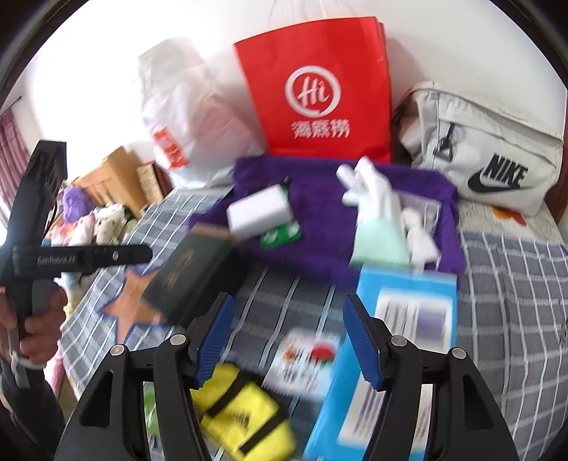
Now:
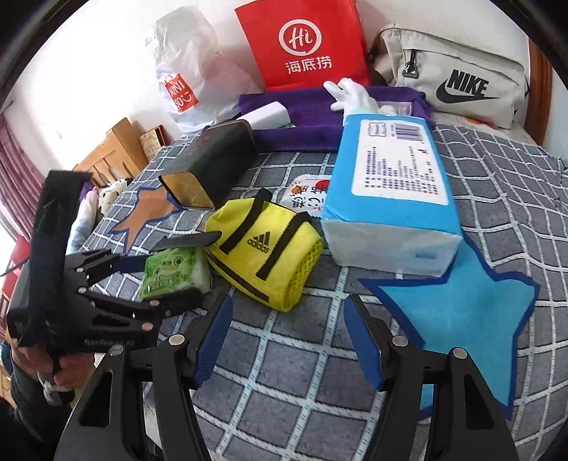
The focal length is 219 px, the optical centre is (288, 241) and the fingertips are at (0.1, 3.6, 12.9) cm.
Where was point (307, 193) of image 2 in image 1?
[300, 365]
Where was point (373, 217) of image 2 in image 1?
out of view
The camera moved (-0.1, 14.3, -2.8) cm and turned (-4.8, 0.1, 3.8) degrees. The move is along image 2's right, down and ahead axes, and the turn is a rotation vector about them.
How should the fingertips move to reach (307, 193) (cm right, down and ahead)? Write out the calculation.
In image 1: (300, 365)
Lens distortion: too large to triangulate
Estimated depth ≈ 21.4 cm
Right of the camera = (x - centre x) * depth / focal length = (307 - 288) * 21.4 / 219 = 1.9 cm
Down from the camera = (y - centre y) * depth / focal length = (193 - 241) * 21.4 / 219 = -4.7 cm
From the fingertips = (right, down, depth) - fingertips = (1.9, -4.7, 21.4) - (0.1, 3.6, 12.9) = (1.8, -8.3, 8.5) cm
Would closing now pinch that exact spot? no
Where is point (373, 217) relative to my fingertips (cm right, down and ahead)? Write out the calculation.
In image 1: out of view, so can't triangulate
Estimated depth ≈ 11.8 cm
Right of the camera ≈ 4.9 cm
Down from the camera ≈ -1.4 cm
From the fingertips = (right, down, depth) - fingertips = (4.9, -1.4, 11.8) - (0.1, 3.6, 12.9) = (4.8, -5.0, -1.1) cm
Would closing now pinch that exact spot? no
